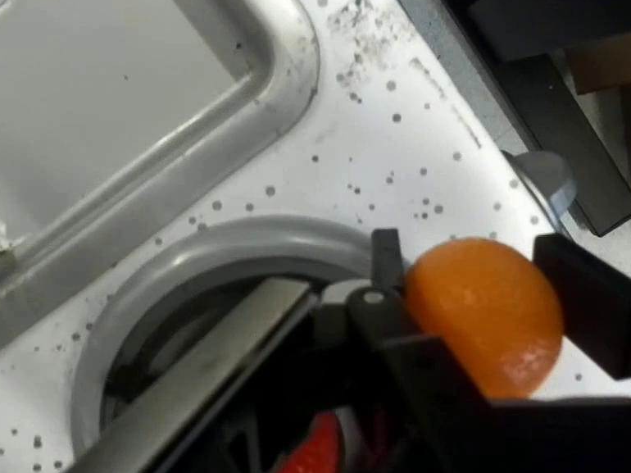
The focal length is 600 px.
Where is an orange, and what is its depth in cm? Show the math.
Pixel: (482, 300)
Opposite edges: (432, 248), (548, 372)
Apparent size = √((548 - 432)² + (372 - 248)²) = 170 px
Physical size ≈ 3.8 cm
Distance from the camera = focal length · physical size / apparent size = 600 · 3.8 / 170 = 13.4 cm
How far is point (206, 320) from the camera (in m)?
0.202
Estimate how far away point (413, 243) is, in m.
0.213
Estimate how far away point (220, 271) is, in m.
0.200
